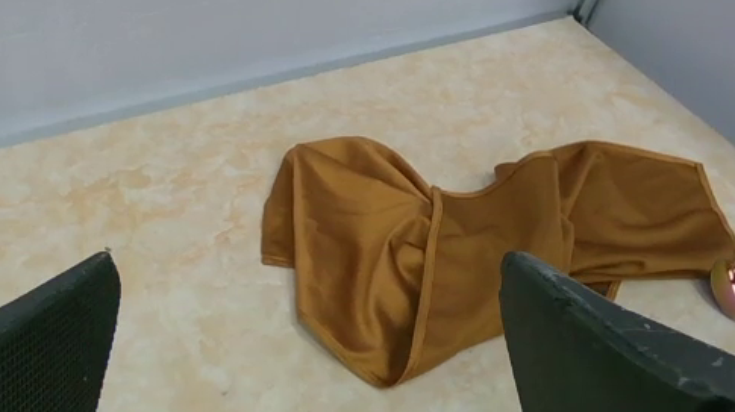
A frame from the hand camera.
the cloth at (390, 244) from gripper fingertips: 41 centimetres
